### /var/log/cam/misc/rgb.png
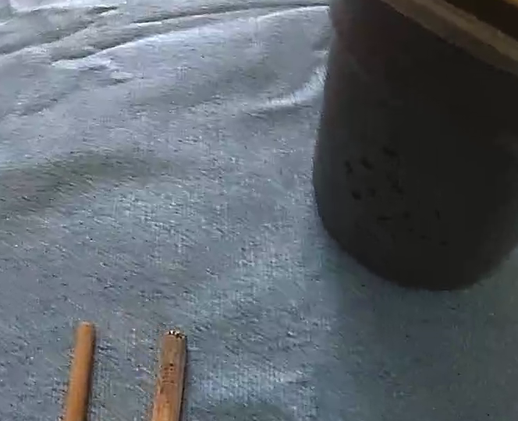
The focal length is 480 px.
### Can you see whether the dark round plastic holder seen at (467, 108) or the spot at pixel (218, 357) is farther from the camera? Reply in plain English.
Of the dark round plastic holder seen at (467, 108) and the spot at pixel (218, 357), the one farther from the camera is the spot at pixel (218, 357).

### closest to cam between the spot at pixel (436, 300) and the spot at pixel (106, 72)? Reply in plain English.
Comparing how far the spot at pixel (436, 300) and the spot at pixel (106, 72) are from the camera, the nearer is the spot at pixel (436, 300).

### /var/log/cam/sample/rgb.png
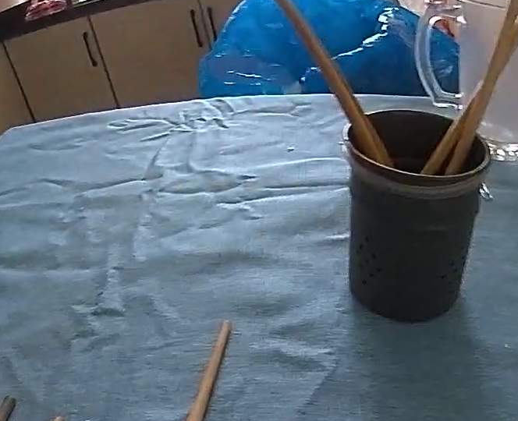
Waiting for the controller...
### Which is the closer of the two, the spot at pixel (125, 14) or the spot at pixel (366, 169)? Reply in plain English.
The nearer to the camera, of the spot at pixel (125, 14) and the spot at pixel (366, 169), is the spot at pixel (366, 169).

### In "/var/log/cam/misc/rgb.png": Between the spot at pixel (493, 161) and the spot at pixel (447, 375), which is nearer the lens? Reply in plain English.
Of the spot at pixel (447, 375) and the spot at pixel (493, 161), the shallower in depth is the spot at pixel (493, 161).

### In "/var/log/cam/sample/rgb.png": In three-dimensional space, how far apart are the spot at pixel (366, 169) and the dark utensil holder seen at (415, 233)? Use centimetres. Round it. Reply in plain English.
A straight line from the spot at pixel (366, 169) to the dark utensil holder seen at (415, 233) would be 4 cm long.

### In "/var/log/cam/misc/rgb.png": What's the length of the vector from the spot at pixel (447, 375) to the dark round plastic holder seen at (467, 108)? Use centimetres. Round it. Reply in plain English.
The segment joining the spot at pixel (447, 375) and the dark round plastic holder seen at (467, 108) has a length of 8 cm.

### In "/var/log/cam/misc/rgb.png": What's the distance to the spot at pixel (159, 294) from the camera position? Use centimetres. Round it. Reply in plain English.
From the lens, the spot at pixel (159, 294) is about 14 cm away.

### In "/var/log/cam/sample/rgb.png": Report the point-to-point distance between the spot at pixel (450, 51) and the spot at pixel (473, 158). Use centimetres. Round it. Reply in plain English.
The 3D distance between the spot at pixel (450, 51) and the spot at pixel (473, 158) comes to 53 cm.

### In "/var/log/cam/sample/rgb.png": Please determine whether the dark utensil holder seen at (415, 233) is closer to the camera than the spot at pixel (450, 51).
yes

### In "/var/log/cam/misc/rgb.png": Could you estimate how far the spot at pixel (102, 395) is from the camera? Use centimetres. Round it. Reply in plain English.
The spot at pixel (102, 395) lies at roughly 12 cm from the camera.

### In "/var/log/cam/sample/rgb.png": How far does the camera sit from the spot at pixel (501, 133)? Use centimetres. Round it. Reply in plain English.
The spot at pixel (501, 133) is at a depth of 43 cm.

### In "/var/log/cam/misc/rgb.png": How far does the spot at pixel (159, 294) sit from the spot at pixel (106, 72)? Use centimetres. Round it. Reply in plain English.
The spot at pixel (106, 72) and the spot at pixel (159, 294) are 11 cm apart.

